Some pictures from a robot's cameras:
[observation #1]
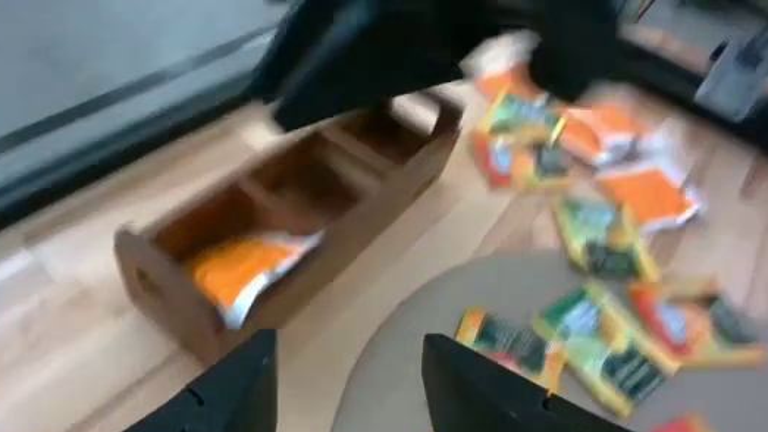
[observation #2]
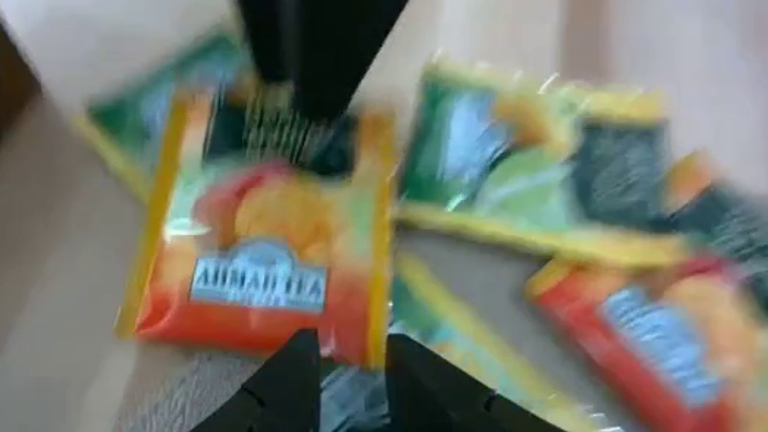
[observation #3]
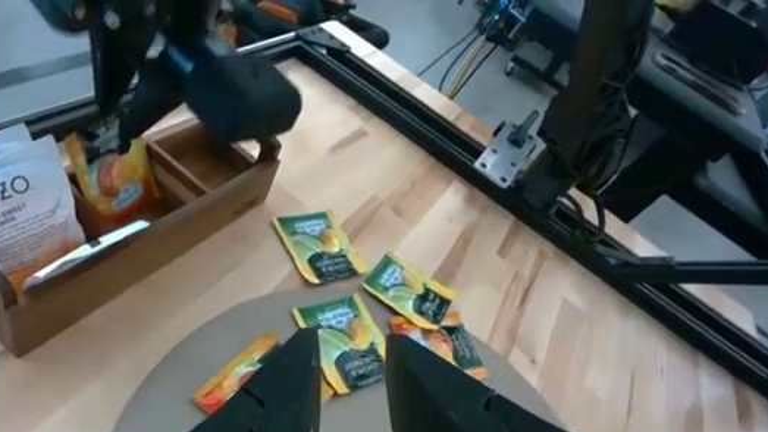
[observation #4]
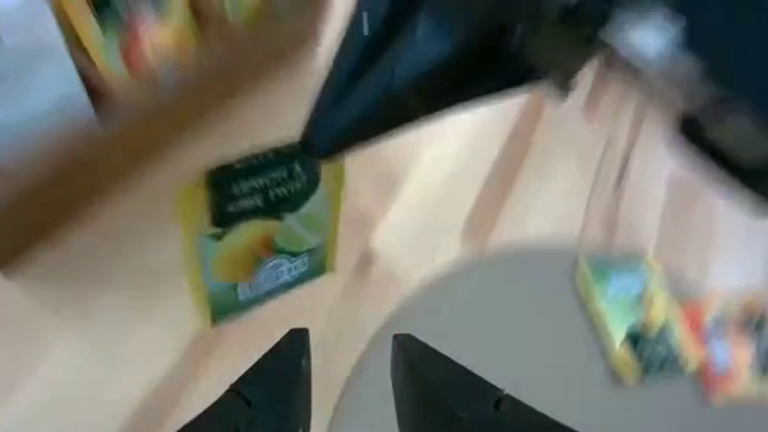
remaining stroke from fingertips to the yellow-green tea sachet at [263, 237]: 2.5 inches
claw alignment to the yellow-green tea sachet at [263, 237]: left 1.1 inches and up 0.3 inches
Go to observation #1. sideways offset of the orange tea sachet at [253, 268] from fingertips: left 1.7 inches
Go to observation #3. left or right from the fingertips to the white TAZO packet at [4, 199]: left
